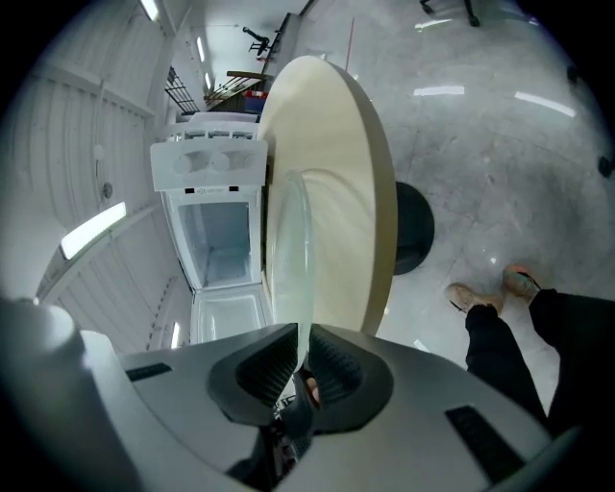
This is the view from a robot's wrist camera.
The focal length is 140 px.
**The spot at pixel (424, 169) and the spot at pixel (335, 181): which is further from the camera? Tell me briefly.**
The spot at pixel (424, 169) is farther.

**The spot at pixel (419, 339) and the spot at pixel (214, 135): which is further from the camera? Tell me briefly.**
The spot at pixel (214, 135) is farther.

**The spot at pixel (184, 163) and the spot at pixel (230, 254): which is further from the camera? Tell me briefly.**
The spot at pixel (230, 254) is farther.

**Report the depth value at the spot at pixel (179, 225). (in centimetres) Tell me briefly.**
28.7 cm, roughly.

